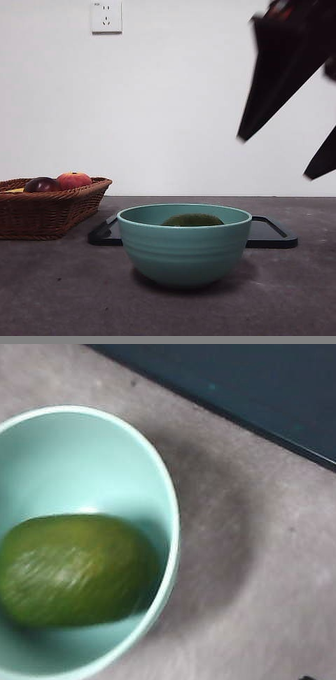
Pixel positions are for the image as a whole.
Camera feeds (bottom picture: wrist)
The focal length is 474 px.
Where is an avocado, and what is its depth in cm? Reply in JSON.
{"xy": [74, 570], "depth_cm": 19.5}
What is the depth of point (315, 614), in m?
0.21
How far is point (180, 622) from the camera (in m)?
0.23
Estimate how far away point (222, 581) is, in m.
0.23
